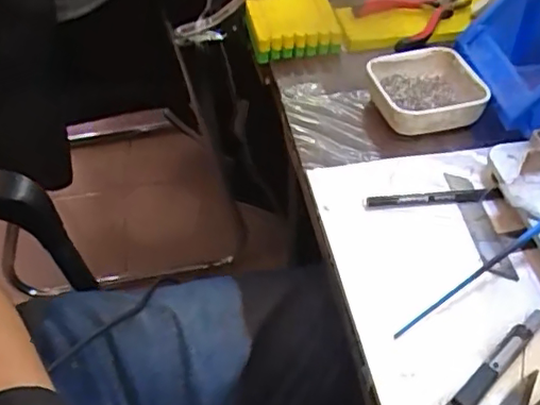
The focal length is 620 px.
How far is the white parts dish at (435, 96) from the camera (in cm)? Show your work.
Opposite edges: (372, 102), (484, 83)
Actual size ≈ 9.4 cm
Size in pixels = √((484 − 372)² + (102 − 83)²) = 114 px
Depth = focal length × actual size / size in pixels = 620 × 9.4 / 114 = 51.1 cm
